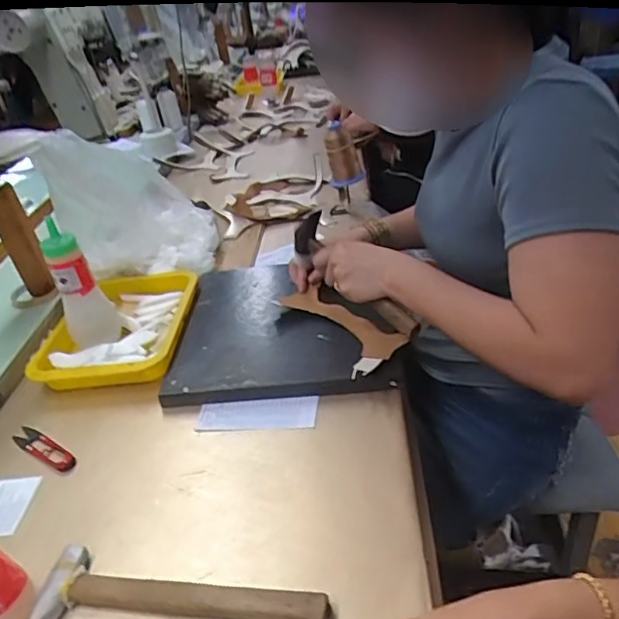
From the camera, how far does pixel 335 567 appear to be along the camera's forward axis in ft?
1.583

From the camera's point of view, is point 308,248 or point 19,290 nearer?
point 308,248

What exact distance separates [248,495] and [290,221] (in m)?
0.646

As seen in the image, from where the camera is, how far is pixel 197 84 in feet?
5.520

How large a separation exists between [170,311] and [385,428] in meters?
0.390

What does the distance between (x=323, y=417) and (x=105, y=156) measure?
0.579 m

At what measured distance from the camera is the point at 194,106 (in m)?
1.731

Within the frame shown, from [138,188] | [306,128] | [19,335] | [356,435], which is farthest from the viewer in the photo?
[306,128]

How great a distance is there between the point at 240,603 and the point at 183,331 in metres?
0.425

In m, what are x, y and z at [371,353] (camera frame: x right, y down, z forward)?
(0.081, 0.057, 0.716)

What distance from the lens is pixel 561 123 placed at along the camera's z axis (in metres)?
0.531

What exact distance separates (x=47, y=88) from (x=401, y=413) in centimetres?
152.3

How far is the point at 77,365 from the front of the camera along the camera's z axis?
2.346 ft

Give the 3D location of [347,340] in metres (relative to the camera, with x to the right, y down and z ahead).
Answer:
(0.049, 0.041, 0.706)

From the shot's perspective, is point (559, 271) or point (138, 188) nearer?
point (559, 271)

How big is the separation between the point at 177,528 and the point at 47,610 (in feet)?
0.406

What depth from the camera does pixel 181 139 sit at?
59.03 inches

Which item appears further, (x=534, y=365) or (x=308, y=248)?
(x=308, y=248)

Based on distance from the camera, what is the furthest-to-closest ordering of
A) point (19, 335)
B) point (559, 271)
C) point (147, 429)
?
point (19, 335), point (147, 429), point (559, 271)

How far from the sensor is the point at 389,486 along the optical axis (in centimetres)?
54.9

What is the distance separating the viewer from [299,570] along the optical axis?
48.1 cm

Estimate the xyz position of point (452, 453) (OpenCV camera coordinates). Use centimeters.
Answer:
(18.2, 18.3, 69.4)

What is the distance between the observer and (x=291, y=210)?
1118 millimetres
